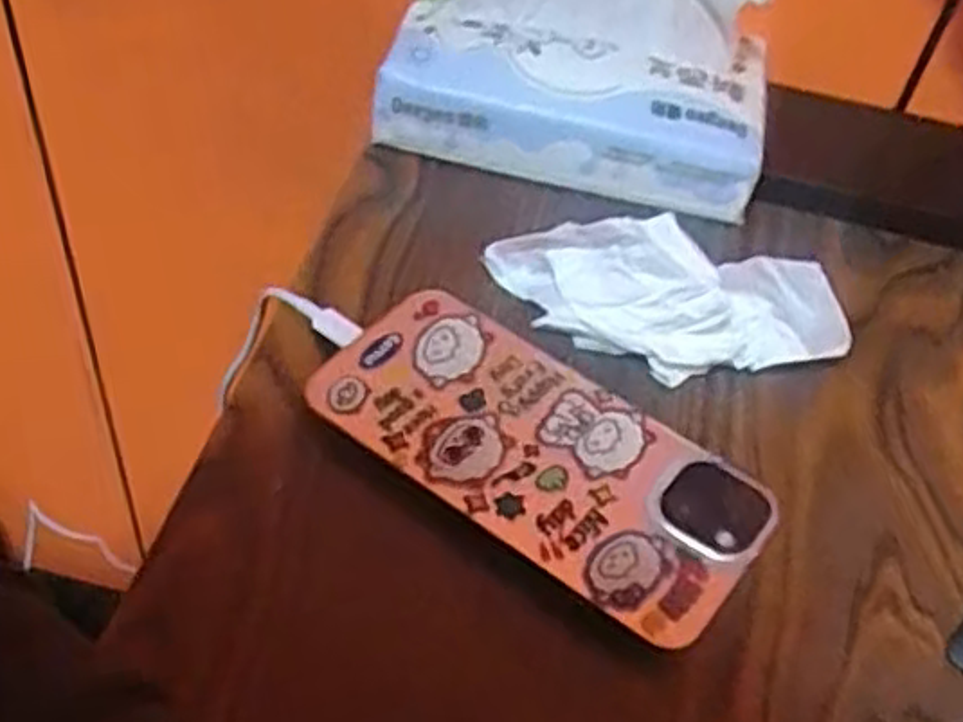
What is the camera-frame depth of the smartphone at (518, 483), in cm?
33.4
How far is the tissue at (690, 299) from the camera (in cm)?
36.6
